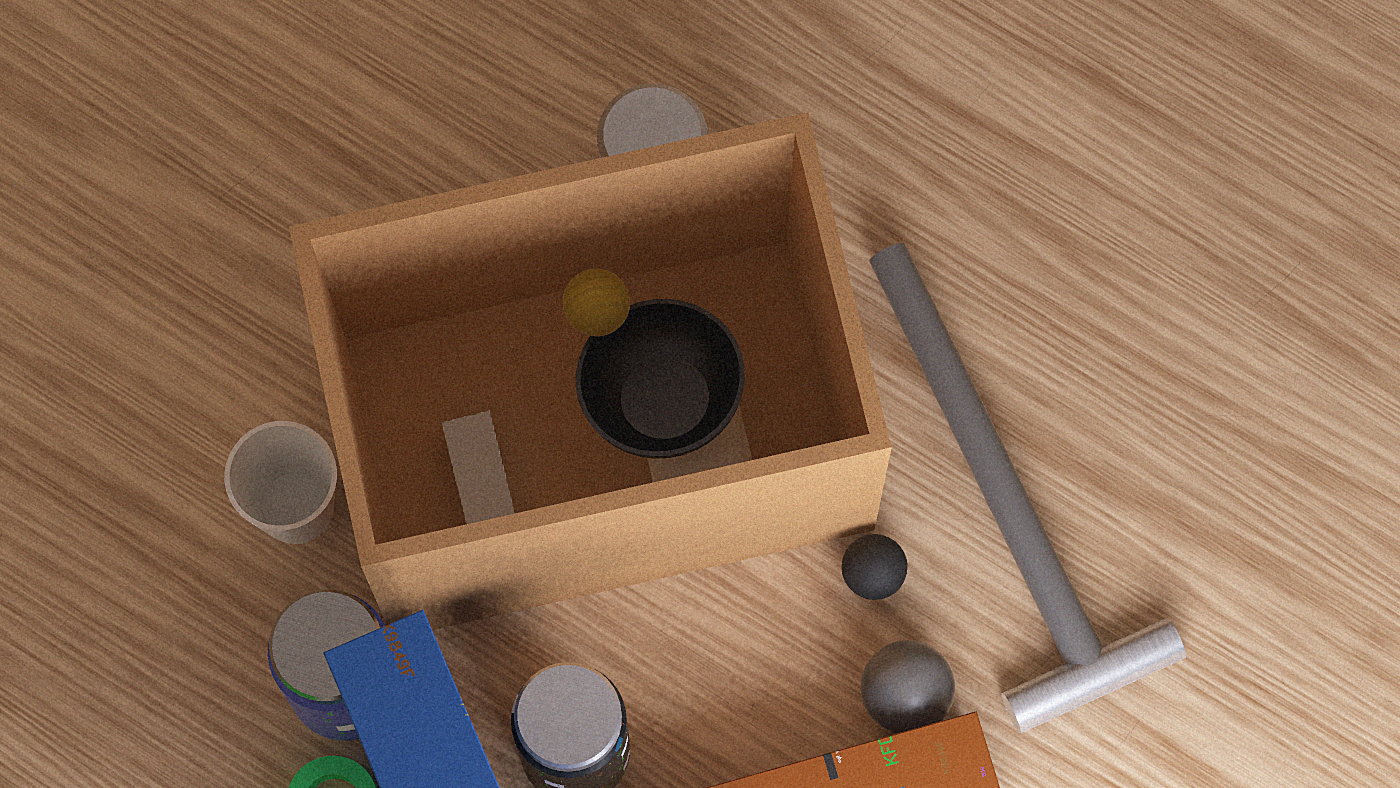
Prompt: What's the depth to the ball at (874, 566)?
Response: 7.4 ft

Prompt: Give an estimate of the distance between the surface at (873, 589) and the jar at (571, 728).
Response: 0.7 ft

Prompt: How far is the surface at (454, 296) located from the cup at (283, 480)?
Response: 0.5 ft

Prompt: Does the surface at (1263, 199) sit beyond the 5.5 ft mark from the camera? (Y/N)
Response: Y

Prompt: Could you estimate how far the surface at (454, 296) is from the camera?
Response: 7.6 ft

